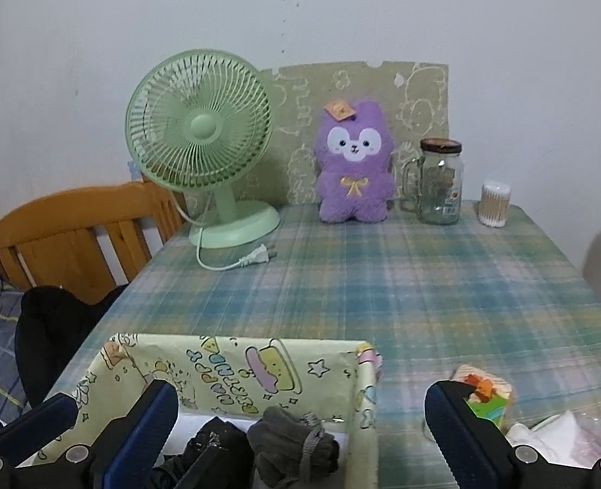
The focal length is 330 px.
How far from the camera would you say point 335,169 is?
0.548 metres

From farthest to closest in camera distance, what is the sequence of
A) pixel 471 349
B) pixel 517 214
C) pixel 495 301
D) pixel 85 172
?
pixel 85 172, pixel 517 214, pixel 495 301, pixel 471 349

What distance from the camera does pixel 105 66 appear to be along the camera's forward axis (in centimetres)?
56.6

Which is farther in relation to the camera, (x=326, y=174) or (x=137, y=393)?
(x=326, y=174)

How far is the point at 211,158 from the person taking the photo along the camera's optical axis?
44.7 cm

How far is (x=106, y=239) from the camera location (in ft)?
2.505

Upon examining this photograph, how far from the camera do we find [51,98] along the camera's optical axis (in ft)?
1.964

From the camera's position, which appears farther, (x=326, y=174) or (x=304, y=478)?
(x=326, y=174)

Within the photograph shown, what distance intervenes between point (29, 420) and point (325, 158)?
21.25 inches

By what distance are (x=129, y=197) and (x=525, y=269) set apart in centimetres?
77.0

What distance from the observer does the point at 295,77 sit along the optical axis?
567 millimetres

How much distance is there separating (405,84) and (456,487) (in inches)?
23.86

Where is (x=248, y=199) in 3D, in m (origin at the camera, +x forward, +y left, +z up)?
(0.692, 0.107, 0.096)

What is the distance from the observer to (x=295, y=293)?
0.411m

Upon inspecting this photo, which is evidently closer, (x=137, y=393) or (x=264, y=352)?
(x=264, y=352)

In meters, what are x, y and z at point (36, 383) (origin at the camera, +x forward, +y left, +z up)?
(0.548, 0.626, -0.296)

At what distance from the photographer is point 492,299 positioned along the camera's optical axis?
13.85 inches

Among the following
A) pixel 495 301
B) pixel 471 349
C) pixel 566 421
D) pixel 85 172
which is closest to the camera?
pixel 566 421

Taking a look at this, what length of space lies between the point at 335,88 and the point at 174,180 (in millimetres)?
331

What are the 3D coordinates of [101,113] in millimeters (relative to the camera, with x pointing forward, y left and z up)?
(618, 442, 313)

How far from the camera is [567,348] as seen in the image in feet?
0.855

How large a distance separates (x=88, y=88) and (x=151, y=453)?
2.622 ft

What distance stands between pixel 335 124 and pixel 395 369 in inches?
16.48
